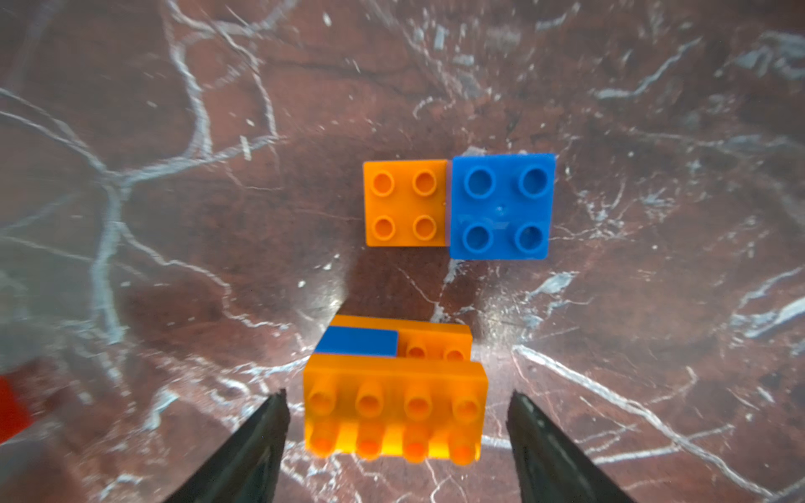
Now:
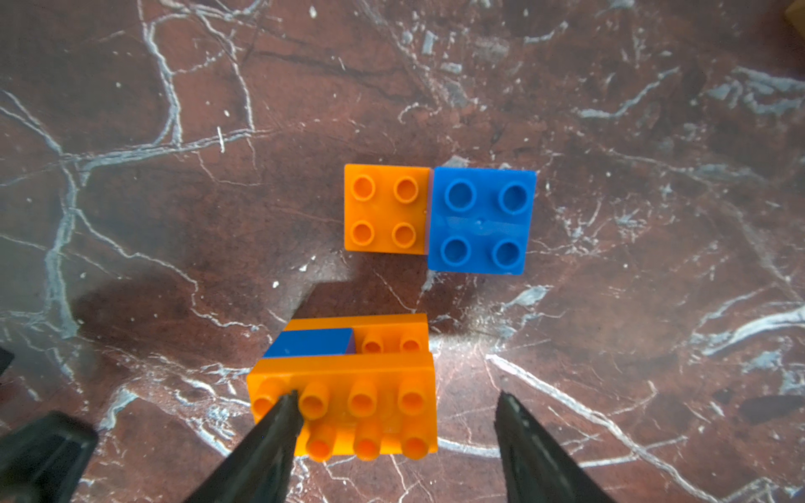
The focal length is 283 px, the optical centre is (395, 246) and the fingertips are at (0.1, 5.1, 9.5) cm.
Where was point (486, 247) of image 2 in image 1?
[509, 232]
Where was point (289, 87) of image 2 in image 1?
[308, 93]
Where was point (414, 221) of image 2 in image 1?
[434, 213]
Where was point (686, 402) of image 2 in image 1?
[731, 388]
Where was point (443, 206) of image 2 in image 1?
[463, 195]
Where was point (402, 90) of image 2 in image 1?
[416, 86]
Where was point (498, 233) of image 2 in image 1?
[520, 218]
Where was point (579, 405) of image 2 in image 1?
[613, 395]
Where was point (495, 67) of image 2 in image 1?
[507, 55]
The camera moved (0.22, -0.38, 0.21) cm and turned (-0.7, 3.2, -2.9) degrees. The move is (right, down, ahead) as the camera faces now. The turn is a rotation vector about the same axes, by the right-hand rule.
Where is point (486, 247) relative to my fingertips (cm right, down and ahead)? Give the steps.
Match in image 1: (509, 232)
Lens distortion: small, but non-square pixels can throw off triangulation
Depth by eye ≈ 9.1 cm
Right of the camera = (x - centre x) · depth / focal length = (486 - 395) · 9.1 / 283 = 2.9 cm
Down from the camera = (y - centre y) · depth / focal length = (247 - 246) · 9.1 / 283 = 0.0 cm
Offset = (right, down, depth) - fingertips = (2.9, 0.0, 9.1) - (0.1, 5.1, 9.5) = (2.8, -5.1, -0.4) cm
Between the fingers? no
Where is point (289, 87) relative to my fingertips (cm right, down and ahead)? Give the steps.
Match in image 1: (308, 93)
Lens distortion: small
Corrected for the turn = (308, 93) rotated by (0.7, -3.2, 2.9) degrees = (298, 81)
Disparity in x = 298 - 289 = 9 px, too small to triangulate
Depth by eye ≈ 11.1 cm
Right of the camera ≈ -4.1 cm
Down from the camera ≈ -5.8 cm
Offset = (right, down, depth) - fingertips = (-4.1, -5.8, 11.1) - (0.1, 5.1, 9.5) = (-4.2, -10.9, 1.6) cm
Between the fingers? no
